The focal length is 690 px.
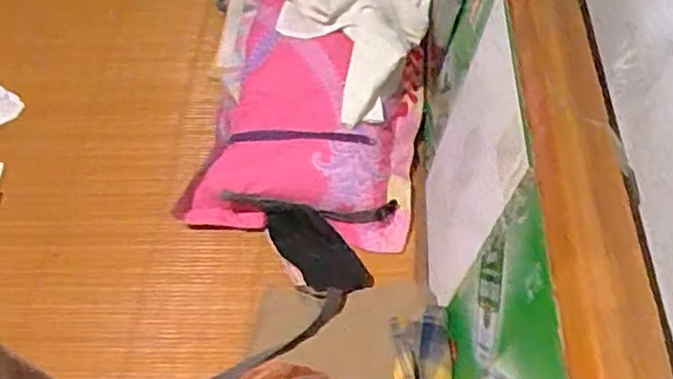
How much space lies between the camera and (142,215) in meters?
1.056

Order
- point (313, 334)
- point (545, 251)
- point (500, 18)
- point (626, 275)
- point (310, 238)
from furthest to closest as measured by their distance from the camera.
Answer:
point (310, 238) > point (313, 334) > point (500, 18) > point (545, 251) > point (626, 275)

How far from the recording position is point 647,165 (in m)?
0.599

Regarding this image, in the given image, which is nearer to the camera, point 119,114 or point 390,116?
point 390,116

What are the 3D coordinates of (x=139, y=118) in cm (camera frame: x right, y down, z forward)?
(-33.4, -12.1, 119.0)

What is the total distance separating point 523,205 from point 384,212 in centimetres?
39.8

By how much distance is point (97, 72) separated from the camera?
1.289 metres

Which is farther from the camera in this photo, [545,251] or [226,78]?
[226,78]

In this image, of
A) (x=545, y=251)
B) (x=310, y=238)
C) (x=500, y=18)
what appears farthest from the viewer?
(x=310, y=238)

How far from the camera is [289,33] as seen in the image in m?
1.131

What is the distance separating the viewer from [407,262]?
991mm

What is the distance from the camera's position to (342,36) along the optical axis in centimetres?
108.2

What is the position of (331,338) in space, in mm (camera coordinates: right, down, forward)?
(-6, 190, 880)

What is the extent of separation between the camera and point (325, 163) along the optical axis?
39.28 inches

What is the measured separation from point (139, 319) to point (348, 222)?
0.320 meters

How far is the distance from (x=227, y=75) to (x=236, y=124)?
93 mm

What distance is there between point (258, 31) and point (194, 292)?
47.9 centimetres

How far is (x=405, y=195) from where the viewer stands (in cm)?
102.2

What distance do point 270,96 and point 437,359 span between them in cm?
50.4

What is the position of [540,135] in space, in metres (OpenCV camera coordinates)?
(0.184, -0.049, 0.621)

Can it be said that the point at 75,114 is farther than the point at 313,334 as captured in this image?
Yes

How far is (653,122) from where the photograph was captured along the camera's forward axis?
1.938ft

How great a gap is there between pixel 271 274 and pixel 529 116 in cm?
47.4
